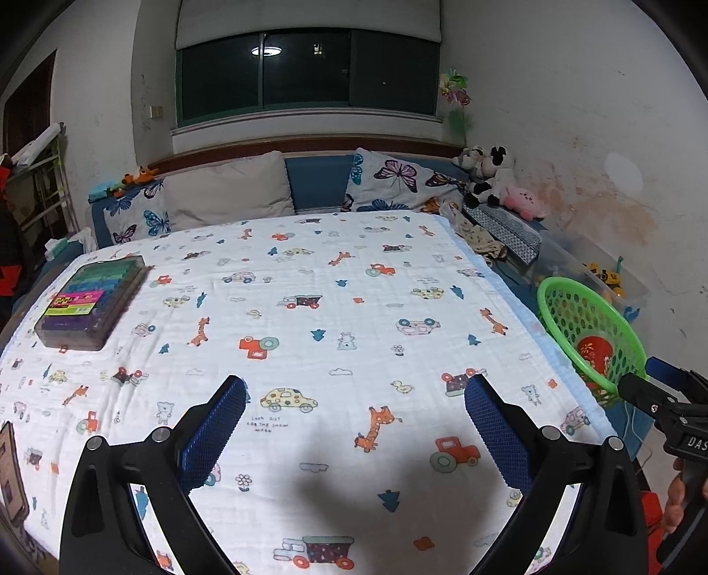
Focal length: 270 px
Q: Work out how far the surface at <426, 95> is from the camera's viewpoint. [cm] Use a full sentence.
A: The distance between the lens and the surface at <426, 95> is 167.4 cm.
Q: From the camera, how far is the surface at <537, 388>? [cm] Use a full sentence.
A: From where the picture was taken, the surface at <537, 388> is about 23.9 cm away.
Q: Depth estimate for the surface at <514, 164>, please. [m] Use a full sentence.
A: Measured from the camera, the surface at <514, 164> is 1.120 m away.
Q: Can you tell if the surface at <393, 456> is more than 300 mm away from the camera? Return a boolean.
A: False
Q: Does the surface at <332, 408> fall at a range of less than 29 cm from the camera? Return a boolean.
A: True
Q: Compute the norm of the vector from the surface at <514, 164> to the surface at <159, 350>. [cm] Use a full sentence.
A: The distance of the surface at <514, 164> from the surface at <159, 350> is about 158.3 cm.
